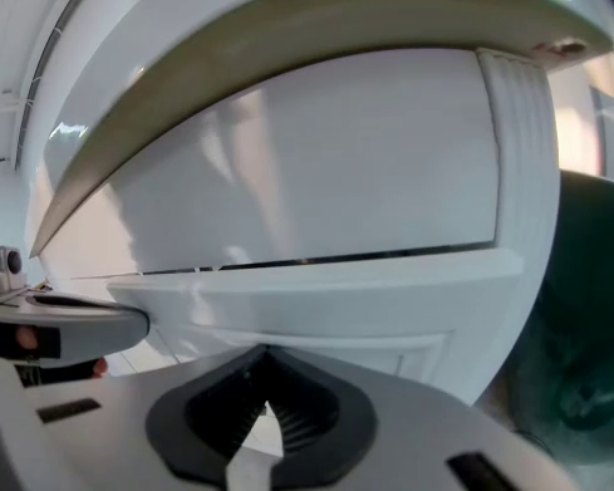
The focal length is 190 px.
(1) Any idea how far the surface at [398, 118] is from the surface at [387, 244]? A rough figure will do. Spell it out.
Solution: six centimetres
(2) Work out how far the surface at [398, 118] is from the camera's viewpoint. A rough figure will do. Spell it out.
Solution: seven centimetres
(3) Find the distance between the surface at [437, 197] and the surface at [397, 180]. A rough figure will do. Spell it out.
Solution: two centimetres
